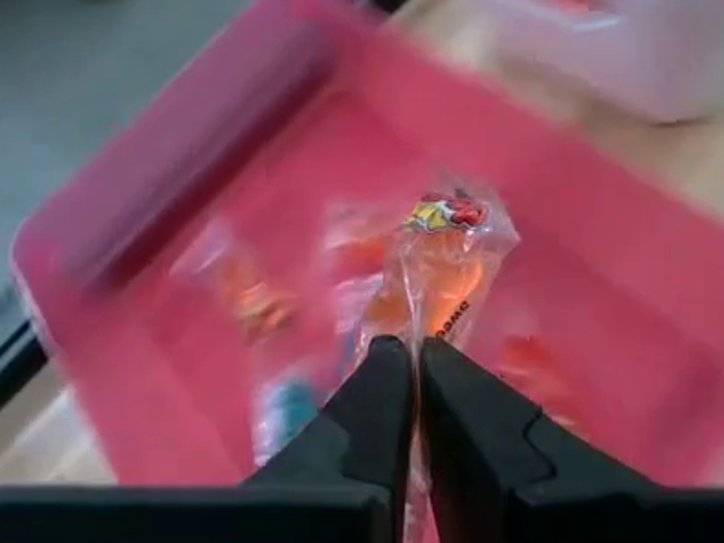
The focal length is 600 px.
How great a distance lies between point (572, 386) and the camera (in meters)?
0.222

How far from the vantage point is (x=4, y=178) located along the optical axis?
1.887m

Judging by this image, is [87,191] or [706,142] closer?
[706,142]

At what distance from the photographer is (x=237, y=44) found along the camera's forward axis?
10.94 inches

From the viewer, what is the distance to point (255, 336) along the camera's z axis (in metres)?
0.275

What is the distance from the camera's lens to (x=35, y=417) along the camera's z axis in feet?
0.998

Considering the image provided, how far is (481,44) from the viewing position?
0.992 feet

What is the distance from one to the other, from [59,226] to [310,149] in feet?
0.419

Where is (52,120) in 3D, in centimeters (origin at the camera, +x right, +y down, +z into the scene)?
(-102.1, -49.8, 192.8)

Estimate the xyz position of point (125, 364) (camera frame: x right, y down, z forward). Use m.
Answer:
(-0.109, 0.043, 0.273)

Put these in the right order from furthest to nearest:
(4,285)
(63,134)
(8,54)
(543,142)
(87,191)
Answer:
1. (8,54)
2. (63,134)
3. (4,285)
4. (87,191)
5. (543,142)

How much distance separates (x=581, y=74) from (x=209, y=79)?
17.0cm

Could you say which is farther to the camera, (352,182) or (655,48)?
(352,182)

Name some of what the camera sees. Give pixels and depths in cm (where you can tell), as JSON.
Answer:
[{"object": "clear-wrapped sweet", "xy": [437, 263]}, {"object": "pink bin", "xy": [647, 380], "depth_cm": 21.5}]

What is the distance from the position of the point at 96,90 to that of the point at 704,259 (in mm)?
2074

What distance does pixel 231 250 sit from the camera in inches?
11.79

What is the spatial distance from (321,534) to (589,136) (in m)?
0.259

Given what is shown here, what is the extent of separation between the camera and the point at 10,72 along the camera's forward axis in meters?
2.143
